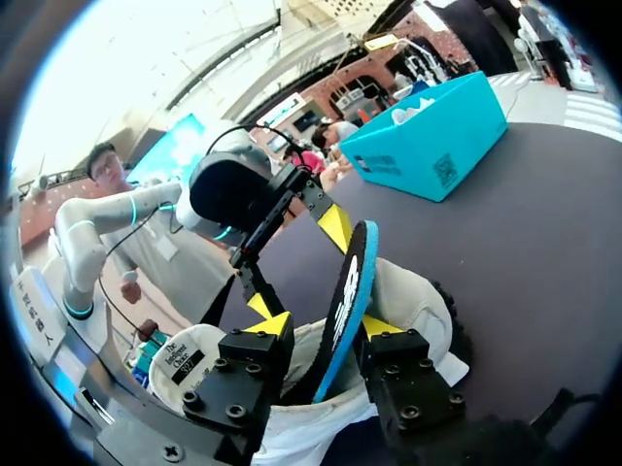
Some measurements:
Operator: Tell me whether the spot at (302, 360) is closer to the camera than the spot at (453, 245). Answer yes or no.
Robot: yes
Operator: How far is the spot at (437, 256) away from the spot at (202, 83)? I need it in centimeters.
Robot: approximately 642.7 centimeters
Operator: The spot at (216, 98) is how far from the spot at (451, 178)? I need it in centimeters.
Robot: approximately 657.1 centimeters
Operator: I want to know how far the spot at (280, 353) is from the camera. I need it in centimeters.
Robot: approximately 8.4 centimeters
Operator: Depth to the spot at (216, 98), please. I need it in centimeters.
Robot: approximately 428.6 centimeters
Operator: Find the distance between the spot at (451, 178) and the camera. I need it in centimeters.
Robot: approximately 27.8 centimeters
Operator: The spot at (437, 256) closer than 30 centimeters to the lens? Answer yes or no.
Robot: yes
